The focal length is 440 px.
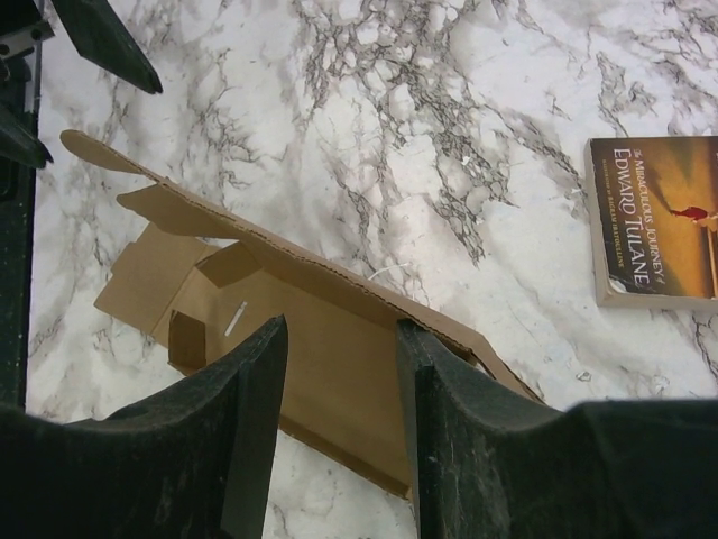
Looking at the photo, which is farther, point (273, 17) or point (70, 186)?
point (273, 17)

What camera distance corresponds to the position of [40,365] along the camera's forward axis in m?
0.364

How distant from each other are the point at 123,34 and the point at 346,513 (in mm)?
306

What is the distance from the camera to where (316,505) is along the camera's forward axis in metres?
0.290

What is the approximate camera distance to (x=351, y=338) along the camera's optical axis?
31.9 centimetres

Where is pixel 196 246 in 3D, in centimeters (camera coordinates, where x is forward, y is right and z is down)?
(36.6, -13.6, -2.1)

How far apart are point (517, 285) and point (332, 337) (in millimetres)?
138

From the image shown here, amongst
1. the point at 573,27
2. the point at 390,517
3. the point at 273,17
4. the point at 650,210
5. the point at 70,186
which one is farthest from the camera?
the point at 273,17

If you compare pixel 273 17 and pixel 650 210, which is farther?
pixel 273 17

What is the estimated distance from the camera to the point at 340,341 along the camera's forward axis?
320 millimetres

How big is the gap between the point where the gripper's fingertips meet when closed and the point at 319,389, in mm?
177

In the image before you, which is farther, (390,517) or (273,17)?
(273,17)

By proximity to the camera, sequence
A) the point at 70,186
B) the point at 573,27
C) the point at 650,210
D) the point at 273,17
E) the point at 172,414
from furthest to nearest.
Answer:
the point at 273,17
the point at 70,186
the point at 573,27
the point at 650,210
the point at 172,414

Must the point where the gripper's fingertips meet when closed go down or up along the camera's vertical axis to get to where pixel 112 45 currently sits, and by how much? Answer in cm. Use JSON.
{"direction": "up", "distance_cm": 13.6}

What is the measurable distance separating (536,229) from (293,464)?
0.795ft

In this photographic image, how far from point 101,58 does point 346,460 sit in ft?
0.924

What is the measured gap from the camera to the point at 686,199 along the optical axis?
11.76 inches

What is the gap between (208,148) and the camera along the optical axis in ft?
1.349

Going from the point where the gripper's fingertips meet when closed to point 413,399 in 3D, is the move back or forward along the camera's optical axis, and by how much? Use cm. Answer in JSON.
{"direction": "back", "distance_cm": 4.4}

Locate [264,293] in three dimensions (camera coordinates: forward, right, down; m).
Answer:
(0.344, -0.075, 0.017)

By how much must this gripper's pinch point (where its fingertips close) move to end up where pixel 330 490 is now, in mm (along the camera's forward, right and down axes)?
(142, -14, 126)

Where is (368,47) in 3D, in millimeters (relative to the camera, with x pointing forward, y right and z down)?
(419, 7, -213)

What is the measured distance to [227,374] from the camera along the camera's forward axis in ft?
0.310

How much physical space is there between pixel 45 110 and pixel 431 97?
0.412m

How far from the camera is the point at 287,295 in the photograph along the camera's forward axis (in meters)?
0.340

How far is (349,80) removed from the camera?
0.409 meters

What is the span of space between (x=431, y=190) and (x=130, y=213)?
0.271m
